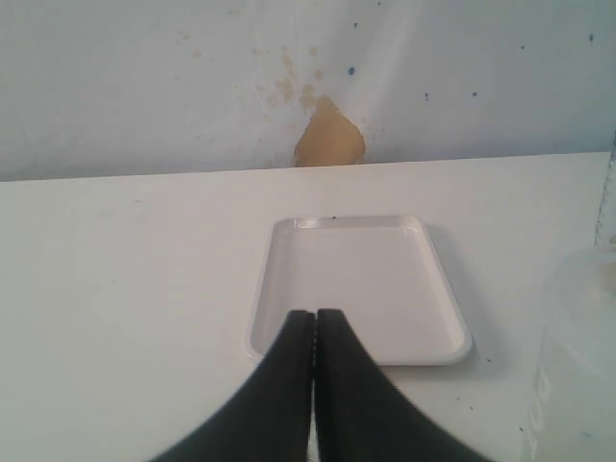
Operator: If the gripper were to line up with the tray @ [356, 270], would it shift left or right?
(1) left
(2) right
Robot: (2) right
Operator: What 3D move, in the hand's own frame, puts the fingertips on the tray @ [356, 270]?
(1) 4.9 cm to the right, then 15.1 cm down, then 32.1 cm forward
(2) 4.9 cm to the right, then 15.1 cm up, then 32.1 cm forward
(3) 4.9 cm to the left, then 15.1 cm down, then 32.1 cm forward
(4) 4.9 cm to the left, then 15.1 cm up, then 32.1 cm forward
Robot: (1) 4.9 cm to the right, then 15.1 cm down, then 32.1 cm forward
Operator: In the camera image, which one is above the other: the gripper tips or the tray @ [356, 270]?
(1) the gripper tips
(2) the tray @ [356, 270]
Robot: (2) the tray @ [356, 270]
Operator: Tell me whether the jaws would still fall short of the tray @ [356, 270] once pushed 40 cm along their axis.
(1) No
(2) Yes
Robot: (1) No
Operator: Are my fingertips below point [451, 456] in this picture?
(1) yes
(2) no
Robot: (2) no
